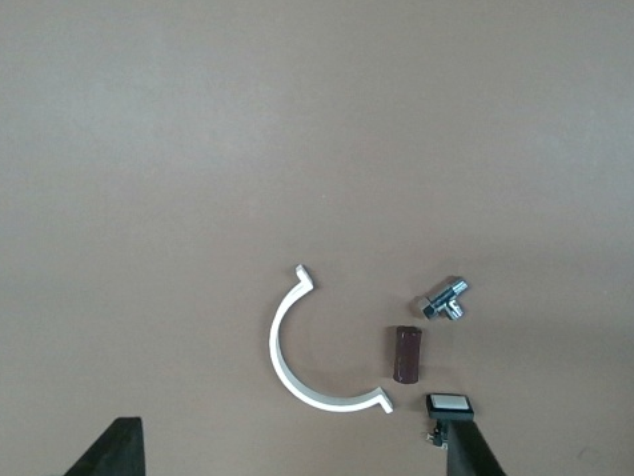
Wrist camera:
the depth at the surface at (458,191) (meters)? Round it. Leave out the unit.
0.58

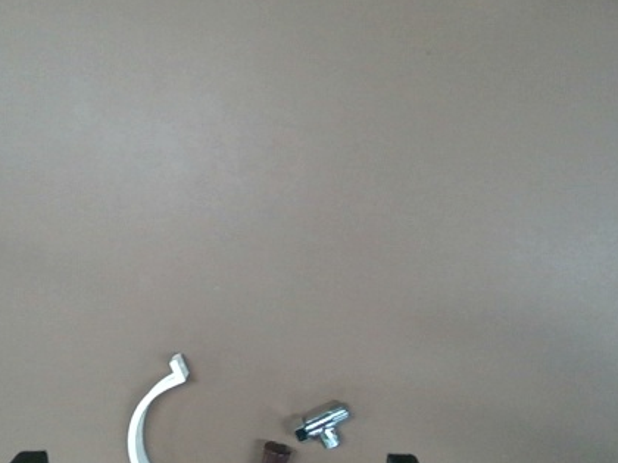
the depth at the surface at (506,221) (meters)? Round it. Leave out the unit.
0.59

